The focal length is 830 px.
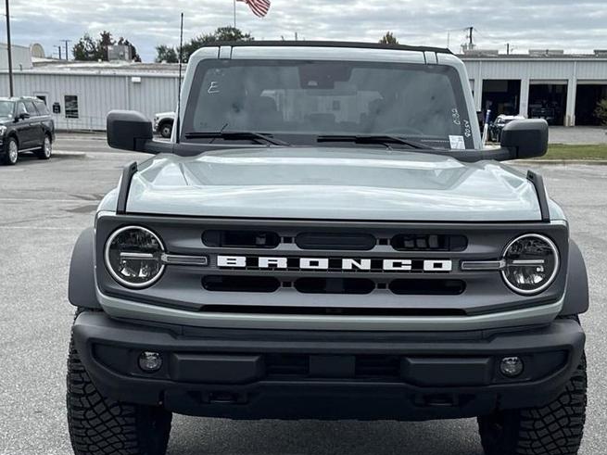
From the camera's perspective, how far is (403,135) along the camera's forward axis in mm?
4531

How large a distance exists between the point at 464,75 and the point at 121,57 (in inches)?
2917

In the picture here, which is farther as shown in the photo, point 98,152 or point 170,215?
point 98,152

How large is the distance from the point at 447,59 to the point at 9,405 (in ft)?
10.4

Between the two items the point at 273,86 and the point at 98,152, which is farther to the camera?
the point at 98,152

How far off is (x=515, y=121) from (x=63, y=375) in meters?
3.05

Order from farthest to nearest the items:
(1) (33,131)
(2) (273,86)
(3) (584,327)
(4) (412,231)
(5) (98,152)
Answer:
(5) (98,152) > (1) (33,131) > (3) (584,327) > (2) (273,86) > (4) (412,231)

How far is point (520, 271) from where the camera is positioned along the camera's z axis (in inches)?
118

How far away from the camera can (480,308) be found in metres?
2.90

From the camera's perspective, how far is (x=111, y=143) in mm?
4508

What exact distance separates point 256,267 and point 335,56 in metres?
2.31

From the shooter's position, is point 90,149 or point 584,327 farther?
point 90,149

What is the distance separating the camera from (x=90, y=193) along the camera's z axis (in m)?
15.6

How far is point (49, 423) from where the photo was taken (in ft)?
14.0

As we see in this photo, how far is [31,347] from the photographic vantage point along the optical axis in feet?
18.6

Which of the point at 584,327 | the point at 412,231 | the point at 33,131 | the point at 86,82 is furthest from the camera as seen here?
the point at 86,82

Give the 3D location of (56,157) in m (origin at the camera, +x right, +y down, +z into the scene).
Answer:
(-7.49, -2.10, 25.51)

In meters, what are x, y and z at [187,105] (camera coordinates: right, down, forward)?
(-0.64, -0.68, 4.67)

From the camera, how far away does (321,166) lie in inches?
143

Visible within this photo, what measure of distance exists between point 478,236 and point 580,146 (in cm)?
3177

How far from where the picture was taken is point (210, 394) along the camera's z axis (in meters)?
3.00

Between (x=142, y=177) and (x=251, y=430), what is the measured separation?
61.8 inches

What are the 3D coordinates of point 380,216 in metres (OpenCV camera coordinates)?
(0.27, -0.04, 2.91)
